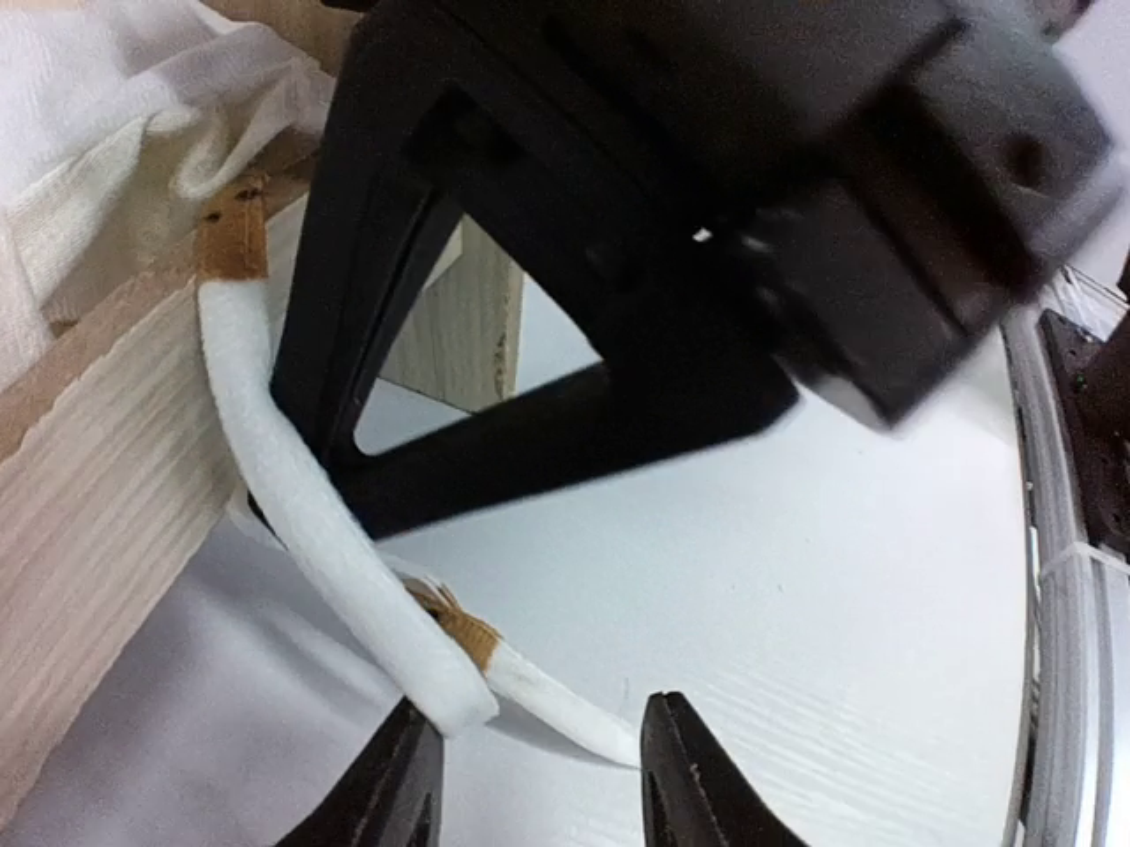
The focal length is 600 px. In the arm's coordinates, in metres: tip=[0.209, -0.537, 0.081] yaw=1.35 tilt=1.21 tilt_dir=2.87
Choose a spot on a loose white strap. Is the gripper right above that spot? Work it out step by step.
Loose white strap: at (292, 503)
Spot straight below the gripper: (513, 784)
Gap right in the picture ≈ -0.042 m
Gap up in the picture ≈ 0.021 m
Picture right, in the arm's axes = (cos(yaw), sin(yaw)) = (cos(1.35), sin(1.35)) = (0.219, 0.976)
Picture up, in the arm's axes = (-sin(yaw), cos(yaw)) = (-0.976, 0.219)
Move = gap right × picture right + gap up × picture up = -0.042 × (0.219, 0.976) + 0.021 × (-0.976, 0.219) = (-0.030, -0.036) m
Goal = tip + move = (0.209, -0.537) + (-0.030, -0.036) = (0.179, -0.573) m
Length of the move = √((-0.030)² + (-0.036)²) = 0.047 m
Lined up (within 0.02 m)? 0.047 ≥ 0.02, so no
